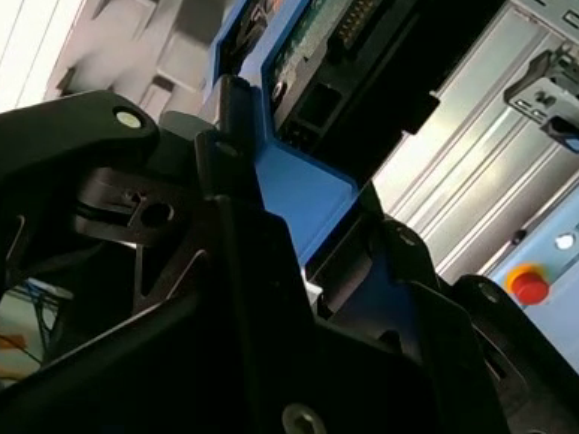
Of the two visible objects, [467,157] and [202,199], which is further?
[467,157]

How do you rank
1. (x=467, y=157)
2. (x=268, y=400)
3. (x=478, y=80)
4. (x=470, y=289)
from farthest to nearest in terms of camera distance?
(x=467, y=157), (x=478, y=80), (x=470, y=289), (x=268, y=400)

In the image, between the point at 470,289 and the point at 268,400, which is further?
the point at 470,289

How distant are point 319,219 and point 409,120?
0.100 feet

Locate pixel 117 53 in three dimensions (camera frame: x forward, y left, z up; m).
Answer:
(0.442, 0.133, 0.127)

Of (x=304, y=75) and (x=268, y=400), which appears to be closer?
(x=268, y=400)

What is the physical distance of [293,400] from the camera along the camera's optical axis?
70 millimetres

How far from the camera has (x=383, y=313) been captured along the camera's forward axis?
113 mm

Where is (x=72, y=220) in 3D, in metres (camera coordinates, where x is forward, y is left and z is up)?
(0.105, 0.040, -0.001)

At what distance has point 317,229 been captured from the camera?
0.14m

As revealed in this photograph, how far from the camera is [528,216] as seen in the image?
566mm

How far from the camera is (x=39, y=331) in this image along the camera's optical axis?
1.53 metres

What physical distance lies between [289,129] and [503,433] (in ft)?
0.25

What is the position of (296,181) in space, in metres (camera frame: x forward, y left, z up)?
(0.135, -0.002, 0.008)

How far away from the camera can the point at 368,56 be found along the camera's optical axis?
12.5 cm

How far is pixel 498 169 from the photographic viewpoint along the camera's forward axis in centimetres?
53.5

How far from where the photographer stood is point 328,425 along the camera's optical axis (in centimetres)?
7.0

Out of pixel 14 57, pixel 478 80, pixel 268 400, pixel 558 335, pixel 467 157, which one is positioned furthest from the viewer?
pixel 558 335

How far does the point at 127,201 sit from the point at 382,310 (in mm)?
52

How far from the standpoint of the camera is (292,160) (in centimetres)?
13.2

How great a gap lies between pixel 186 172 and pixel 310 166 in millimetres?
32

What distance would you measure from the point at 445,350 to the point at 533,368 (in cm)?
2.9
